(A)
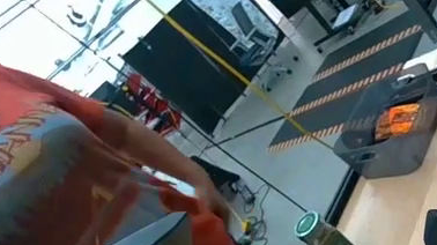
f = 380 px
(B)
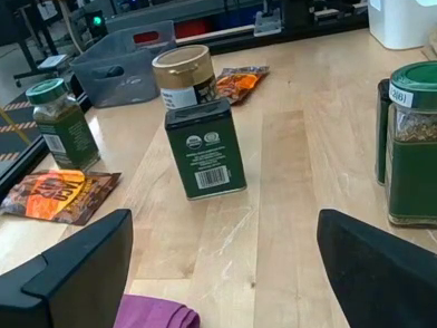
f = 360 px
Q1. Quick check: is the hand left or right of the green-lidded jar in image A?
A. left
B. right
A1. A. left

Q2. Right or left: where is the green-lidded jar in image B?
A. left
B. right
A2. A. left

